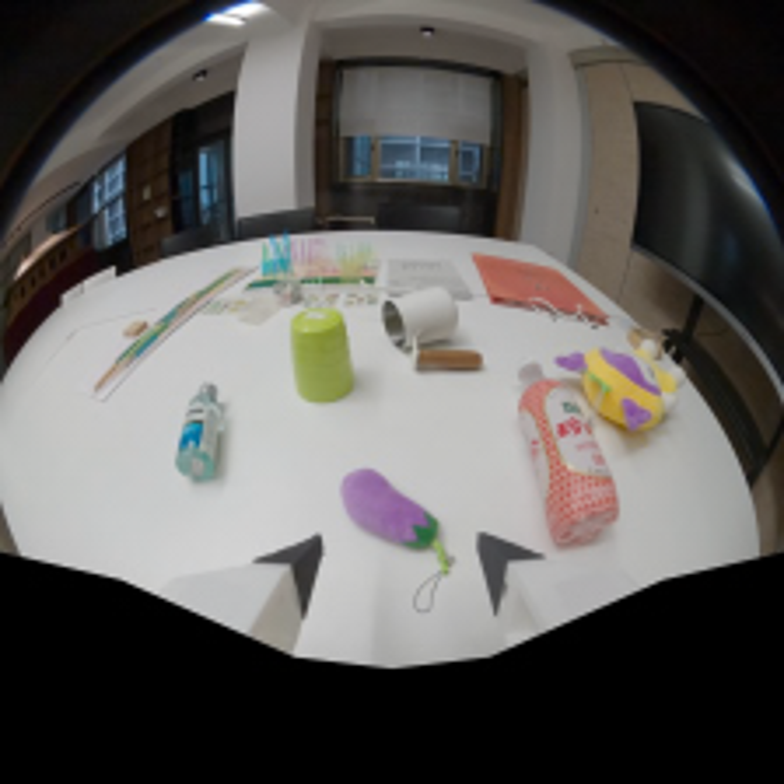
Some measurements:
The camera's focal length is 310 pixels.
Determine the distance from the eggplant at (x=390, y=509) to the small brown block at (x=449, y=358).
About 22.6 centimetres apart.

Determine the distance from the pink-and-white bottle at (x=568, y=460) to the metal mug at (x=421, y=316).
About 25.4 centimetres apart.

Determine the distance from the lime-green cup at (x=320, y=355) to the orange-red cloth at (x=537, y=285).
About 61.1 centimetres apart.

